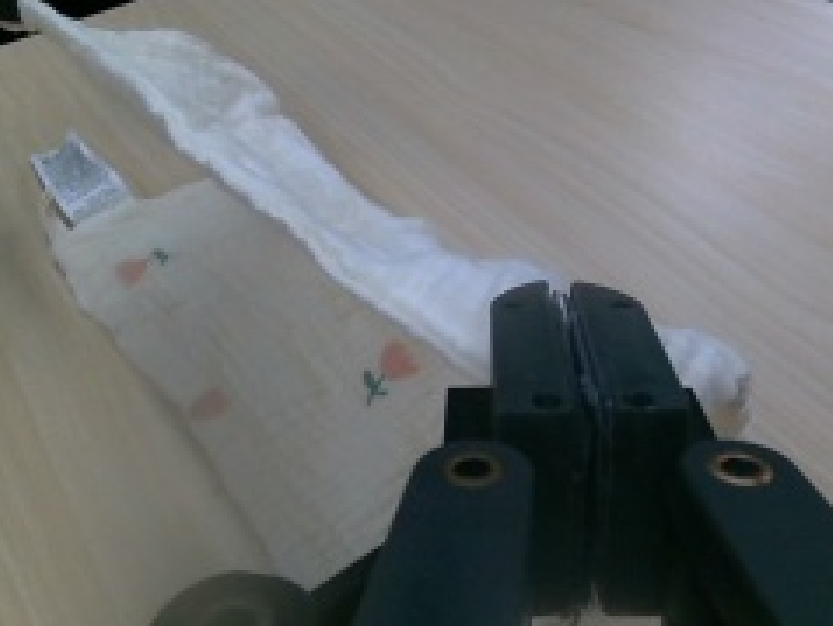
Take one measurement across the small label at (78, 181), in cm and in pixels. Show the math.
Real size ≈ 3.1 cm
Edge pixels: (50, 198), (104, 166)
Size in the image = √((104 - 50)² + (198 - 166)²) = 63 px
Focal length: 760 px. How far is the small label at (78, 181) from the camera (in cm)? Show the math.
Distance = focal length × real size / size in the image = 760 × 3.1 / 63 = 37.4 cm
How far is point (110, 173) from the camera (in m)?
0.39
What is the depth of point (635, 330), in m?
0.10
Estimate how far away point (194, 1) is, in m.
0.54
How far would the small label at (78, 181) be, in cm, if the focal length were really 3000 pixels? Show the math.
Distance = focal length × real size / size in the image = 3000 × 3.1 / 63 = 147.6 cm
